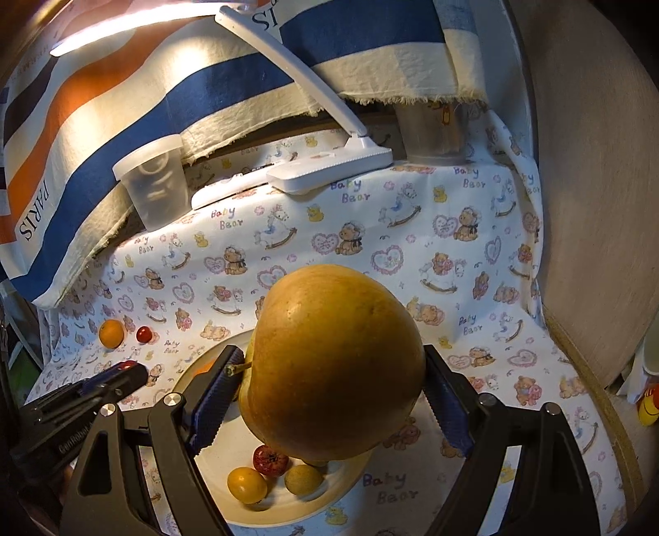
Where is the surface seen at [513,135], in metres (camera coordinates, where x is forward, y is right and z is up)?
(0.199, 0.211, 0.164)

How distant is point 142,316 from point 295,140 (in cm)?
35.5

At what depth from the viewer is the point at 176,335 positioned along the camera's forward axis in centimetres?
31.0

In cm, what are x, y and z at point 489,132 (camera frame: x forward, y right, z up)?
(22.8, 19.6, 18.0)

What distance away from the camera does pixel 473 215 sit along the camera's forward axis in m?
0.236

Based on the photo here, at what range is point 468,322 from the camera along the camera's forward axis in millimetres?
263

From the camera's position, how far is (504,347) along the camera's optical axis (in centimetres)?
22.6

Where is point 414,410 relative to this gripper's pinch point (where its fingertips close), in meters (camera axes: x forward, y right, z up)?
(0.045, 0.066, -0.069)

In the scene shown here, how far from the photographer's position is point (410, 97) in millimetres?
164

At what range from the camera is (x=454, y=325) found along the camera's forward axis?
0.262m

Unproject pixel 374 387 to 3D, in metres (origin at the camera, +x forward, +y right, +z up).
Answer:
(0.074, 0.014, -0.034)

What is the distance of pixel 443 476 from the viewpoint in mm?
124

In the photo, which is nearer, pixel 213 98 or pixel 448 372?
pixel 448 372

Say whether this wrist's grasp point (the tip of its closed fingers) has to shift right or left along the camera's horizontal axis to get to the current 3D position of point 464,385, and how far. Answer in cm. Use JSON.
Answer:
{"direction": "right", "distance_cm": 4.6}

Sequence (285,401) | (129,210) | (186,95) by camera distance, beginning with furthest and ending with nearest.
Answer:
1. (129,210)
2. (186,95)
3. (285,401)

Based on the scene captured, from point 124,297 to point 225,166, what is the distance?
262 mm

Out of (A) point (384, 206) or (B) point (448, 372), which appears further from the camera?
(A) point (384, 206)

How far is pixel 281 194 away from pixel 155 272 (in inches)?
7.95

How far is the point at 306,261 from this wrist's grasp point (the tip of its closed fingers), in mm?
161

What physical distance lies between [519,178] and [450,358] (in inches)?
8.66

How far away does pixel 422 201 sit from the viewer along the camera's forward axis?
0.243 meters

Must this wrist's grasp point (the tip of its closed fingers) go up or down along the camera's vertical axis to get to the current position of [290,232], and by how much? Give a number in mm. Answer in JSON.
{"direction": "up", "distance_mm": 84}

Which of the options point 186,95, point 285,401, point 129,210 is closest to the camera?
point 285,401

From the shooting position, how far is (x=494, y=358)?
0.710 ft

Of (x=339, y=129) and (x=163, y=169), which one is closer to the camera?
(x=163, y=169)

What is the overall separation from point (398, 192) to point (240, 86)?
237mm

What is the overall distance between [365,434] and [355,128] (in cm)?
27.9
